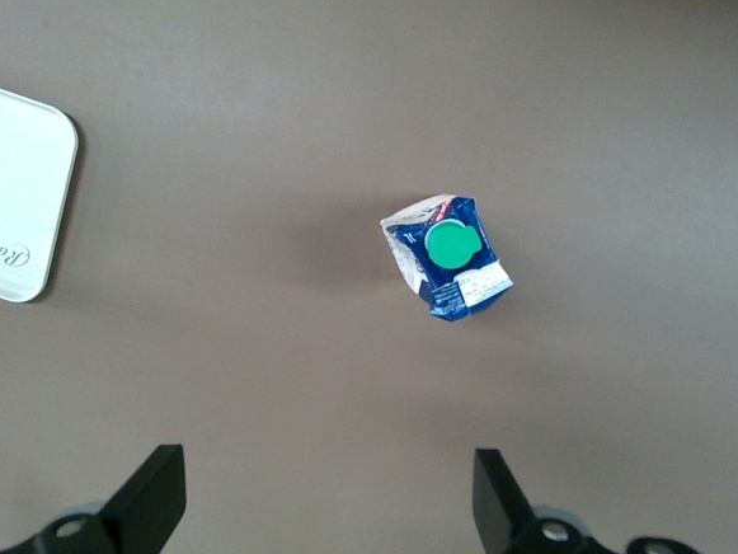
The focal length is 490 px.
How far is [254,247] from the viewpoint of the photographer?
536 millimetres

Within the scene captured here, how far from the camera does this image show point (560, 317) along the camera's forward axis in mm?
538

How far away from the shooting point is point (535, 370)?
547mm

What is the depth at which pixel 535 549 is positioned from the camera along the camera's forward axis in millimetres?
99

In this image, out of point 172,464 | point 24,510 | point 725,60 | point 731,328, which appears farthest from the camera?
point 24,510

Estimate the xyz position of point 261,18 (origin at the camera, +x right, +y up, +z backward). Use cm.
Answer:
(-11.0, 26.4, -50.0)

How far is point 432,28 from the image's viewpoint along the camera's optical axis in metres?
0.50

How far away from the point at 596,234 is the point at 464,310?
25.6 centimetres

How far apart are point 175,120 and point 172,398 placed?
312 mm

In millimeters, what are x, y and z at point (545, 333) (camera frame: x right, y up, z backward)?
(194, -62, -541)

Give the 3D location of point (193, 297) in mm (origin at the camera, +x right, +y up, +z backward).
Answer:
(-196, -23, -547)

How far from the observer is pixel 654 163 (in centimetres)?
51.0

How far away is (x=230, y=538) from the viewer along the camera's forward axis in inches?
23.27

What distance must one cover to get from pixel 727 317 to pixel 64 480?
31.05 inches

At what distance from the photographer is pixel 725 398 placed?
54.6cm

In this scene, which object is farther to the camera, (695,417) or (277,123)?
(695,417)

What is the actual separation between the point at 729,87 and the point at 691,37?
6.4cm

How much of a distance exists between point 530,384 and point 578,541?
47.4 centimetres

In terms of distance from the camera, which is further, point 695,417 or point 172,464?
point 695,417

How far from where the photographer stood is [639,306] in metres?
0.53

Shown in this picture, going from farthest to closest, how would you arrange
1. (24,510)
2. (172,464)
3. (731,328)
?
(24,510)
(731,328)
(172,464)

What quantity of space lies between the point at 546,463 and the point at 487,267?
0.33 m

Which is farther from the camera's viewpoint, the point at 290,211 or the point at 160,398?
the point at 160,398
